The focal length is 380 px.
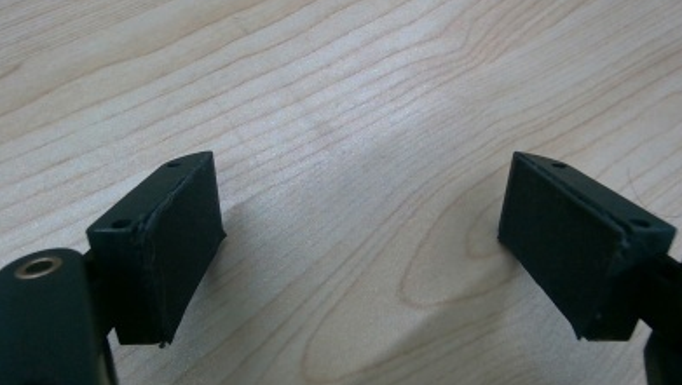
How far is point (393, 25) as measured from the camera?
0.136 metres

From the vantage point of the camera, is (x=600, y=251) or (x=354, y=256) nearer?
(x=600, y=251)

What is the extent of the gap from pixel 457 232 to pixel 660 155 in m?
0.072

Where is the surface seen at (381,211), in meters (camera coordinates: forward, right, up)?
(0.107, 0.011, -0.005)

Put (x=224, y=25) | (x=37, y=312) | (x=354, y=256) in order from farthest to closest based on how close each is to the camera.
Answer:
(x=224, y=25) → (x=354, y=256) → (x=37, y=312)

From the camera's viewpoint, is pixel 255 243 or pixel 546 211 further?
pixel 255 243

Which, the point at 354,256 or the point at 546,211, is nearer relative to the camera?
the point at 546,211

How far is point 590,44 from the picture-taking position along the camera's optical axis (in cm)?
13.5

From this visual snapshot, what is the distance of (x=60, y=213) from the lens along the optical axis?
104 millimetres

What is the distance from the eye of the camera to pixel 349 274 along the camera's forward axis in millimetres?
100

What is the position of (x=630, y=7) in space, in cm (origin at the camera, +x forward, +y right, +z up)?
(14.3, 11.0, 7.1)

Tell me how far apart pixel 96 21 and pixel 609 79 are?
7.09 inches

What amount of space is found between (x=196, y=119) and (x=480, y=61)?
97 millimetres

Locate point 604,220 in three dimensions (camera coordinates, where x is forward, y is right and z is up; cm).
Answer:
(6.5, 4.6, -0.5)

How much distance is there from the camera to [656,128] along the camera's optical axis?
0.121 metres

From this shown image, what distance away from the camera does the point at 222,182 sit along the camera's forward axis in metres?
0.109

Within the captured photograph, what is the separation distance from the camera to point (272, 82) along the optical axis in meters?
0.124

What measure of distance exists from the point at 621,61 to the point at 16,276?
0.177 meters

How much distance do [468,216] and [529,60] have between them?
66 mm

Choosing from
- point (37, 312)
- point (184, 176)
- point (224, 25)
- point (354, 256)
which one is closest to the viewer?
point (37, 312)

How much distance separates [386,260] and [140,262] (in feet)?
0.198

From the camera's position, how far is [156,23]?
133 millimetres

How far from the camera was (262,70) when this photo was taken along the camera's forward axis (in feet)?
0.413
